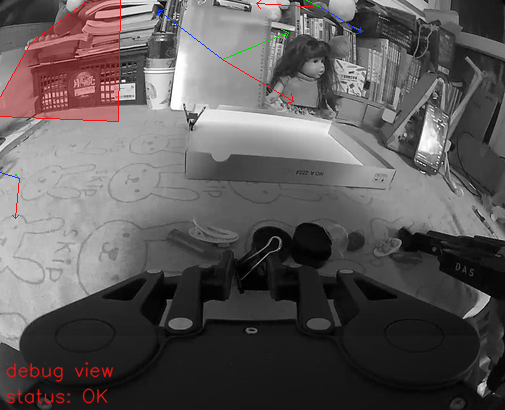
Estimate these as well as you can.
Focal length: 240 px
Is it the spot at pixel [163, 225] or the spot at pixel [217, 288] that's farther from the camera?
The spot at pixel [163, 225]
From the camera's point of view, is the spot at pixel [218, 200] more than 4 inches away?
Yes
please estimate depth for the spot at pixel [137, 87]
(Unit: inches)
19.1 inches
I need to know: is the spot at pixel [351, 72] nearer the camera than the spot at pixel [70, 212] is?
No
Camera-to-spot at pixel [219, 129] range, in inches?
15.4 inches
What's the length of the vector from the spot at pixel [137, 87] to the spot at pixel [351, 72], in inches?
23.2 inches
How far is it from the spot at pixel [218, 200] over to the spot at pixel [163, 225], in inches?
2.5 inches
